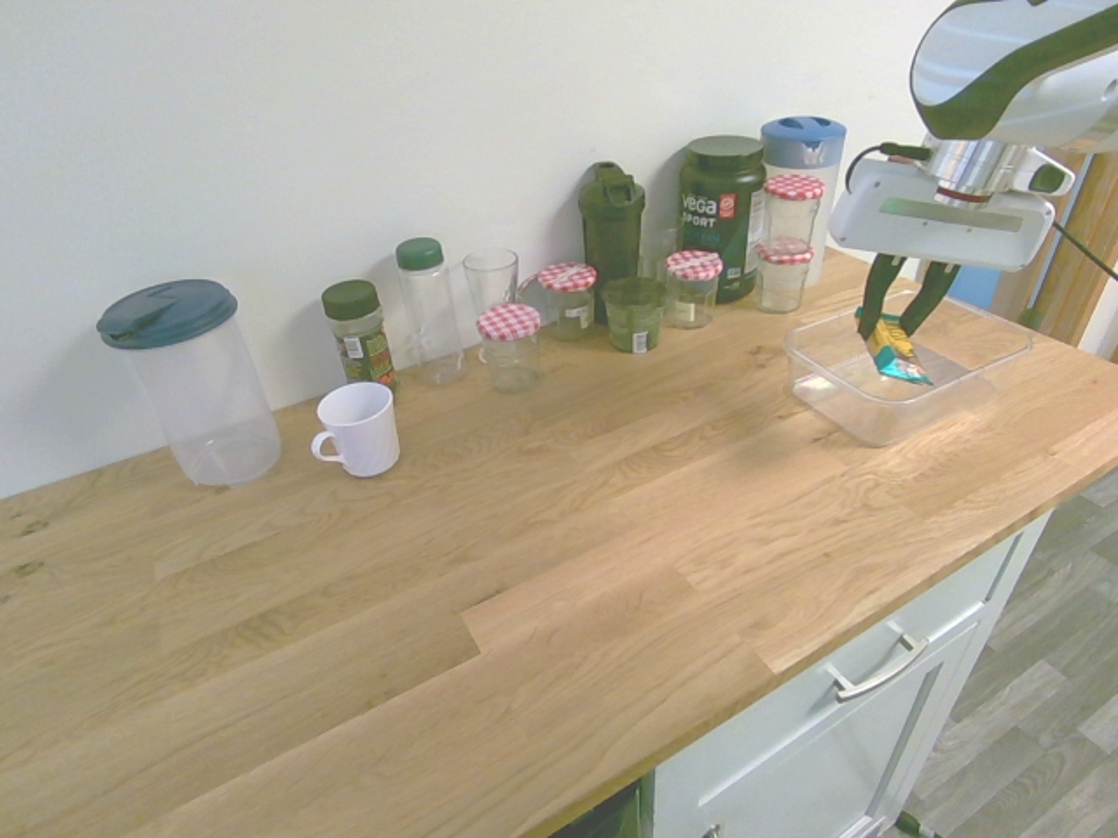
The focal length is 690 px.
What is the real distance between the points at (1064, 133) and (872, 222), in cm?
16.9
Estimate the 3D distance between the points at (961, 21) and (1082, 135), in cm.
12.3
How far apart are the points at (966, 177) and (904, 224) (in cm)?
6.3
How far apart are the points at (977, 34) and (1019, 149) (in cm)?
16.9
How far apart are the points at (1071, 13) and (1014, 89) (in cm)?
5.5
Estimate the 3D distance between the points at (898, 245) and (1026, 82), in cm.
22.2
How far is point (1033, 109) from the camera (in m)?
0.464
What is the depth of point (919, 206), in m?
0.631
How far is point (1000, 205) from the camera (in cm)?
62.6
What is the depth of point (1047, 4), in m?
0.407
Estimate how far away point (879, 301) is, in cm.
69.6
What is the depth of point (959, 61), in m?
0.459
